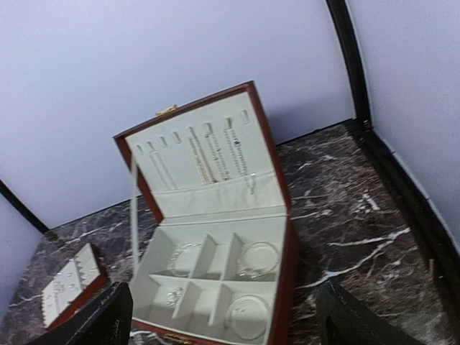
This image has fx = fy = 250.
Q: Where in the image do you see the box, and how far from the camera (in centimetres)?
A: (283, 287), 25.1 cm
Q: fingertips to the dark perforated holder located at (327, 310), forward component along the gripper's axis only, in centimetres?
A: No dark perforated holder in this image
